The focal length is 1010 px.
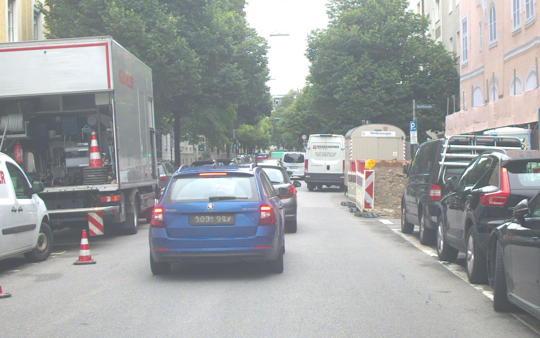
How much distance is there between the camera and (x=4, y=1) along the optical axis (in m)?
34.8

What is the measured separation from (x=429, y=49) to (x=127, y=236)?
34230 mm

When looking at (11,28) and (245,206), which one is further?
(11,28)

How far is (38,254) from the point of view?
1569cm

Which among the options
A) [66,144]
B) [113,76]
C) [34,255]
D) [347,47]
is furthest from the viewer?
[347,47]

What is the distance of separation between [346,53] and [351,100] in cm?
267

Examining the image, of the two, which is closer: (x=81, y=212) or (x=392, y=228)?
(x=81, y=212)

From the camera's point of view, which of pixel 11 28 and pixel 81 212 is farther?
pixel 11 28

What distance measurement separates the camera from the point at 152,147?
74.1ft

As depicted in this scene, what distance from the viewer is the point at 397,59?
52095 millimetres

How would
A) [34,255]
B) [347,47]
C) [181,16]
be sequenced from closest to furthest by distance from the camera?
[34,255] < [181,16] < [347,47]

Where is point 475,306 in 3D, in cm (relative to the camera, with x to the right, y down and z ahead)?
(218, 144, 1064)

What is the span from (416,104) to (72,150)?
33.3m

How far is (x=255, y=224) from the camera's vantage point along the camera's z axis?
12317 millimetres

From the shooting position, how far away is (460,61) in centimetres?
5239

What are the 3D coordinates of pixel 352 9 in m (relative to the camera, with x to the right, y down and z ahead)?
(4.52, -8.62, 54.74)

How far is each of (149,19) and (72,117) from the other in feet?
48.6

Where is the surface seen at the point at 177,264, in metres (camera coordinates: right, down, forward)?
(-1.16, 1.18, 12.55)

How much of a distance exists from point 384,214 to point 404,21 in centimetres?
2729

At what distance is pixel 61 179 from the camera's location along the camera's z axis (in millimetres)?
20829

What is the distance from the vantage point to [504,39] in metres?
37.7

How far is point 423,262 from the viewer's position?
49.4 ft

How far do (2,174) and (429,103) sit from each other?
40249 millimetres
